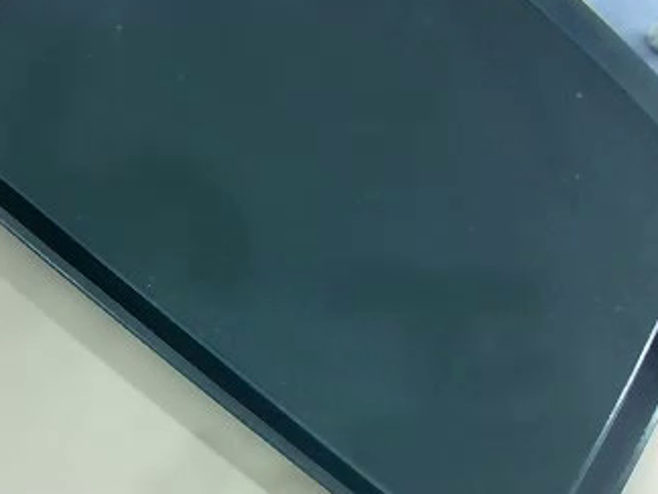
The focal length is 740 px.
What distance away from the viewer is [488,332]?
0.294 metres

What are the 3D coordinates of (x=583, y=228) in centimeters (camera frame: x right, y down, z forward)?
(11.7, -1.0, 32.4)

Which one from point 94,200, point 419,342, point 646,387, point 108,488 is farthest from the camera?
point 646,387

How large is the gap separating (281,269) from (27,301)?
0.094 m

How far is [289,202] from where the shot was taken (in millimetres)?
282

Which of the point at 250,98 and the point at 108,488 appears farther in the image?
the point at 250,98

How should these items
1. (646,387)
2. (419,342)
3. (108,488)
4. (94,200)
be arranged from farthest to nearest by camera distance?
(646,387) > (419,342) > (94,200) > (108,488)

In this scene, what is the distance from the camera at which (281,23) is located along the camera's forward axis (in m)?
0.303

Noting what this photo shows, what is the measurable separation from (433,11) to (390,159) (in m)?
0.082

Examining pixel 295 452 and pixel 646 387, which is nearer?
pixel 295 452

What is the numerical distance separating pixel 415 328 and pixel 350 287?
30 millimetres

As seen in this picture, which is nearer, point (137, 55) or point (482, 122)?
point (137, 55)

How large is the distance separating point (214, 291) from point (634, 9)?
171.6 centimetres

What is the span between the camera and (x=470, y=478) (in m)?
0.276

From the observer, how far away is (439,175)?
30.7 centimetres

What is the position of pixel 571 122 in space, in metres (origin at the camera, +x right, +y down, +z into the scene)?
(0.117, -0.061, 0.338)

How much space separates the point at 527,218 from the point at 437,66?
78mm

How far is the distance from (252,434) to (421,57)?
0.178 metres

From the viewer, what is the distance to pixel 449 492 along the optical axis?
272mm

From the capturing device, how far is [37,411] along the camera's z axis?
0.237 metres

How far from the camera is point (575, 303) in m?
0.312

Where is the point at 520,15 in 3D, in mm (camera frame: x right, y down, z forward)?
(96, -115, 344)

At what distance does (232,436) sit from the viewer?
0.256m
